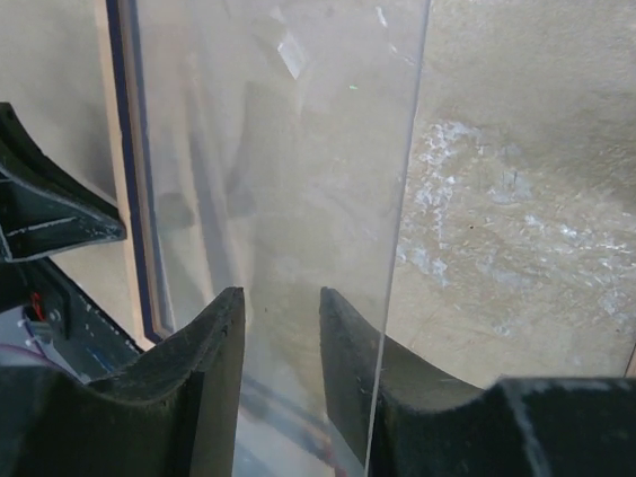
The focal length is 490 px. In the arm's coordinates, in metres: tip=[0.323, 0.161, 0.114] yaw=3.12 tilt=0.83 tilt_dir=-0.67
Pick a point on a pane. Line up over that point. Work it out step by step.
Pane: pixel (283, 17)
Where the gripper would land: (428, 214)
Error right in the image ~ -0.083 m
Error up in the image ~ 0.083 m
Image right, in the arm's axes = (cos(yaw), sin(yaw)) = (cos(3.12), sin(3.12)) = (-1.000, 0.022)
Image up, in the arm's axes = (-sin(yaw), cos(yaw)) = (-0.022, -1.000)
Move = error right * image right + error up * image up = -0.083 * (-1.000, 0.022) + 0.083 * (-0.022, -1.000) = (0.081, -0.085) m
New position = tip + move = (0.323, 0.161) + (0.081, -0.085) = (0.404, 0.076) m
Length of the move = sqrt(0.081**2 + (-0.085)**2) = 0.117 m
Lined up to begin with (within 0.02 m)? 0.117 >= 0.02, so no
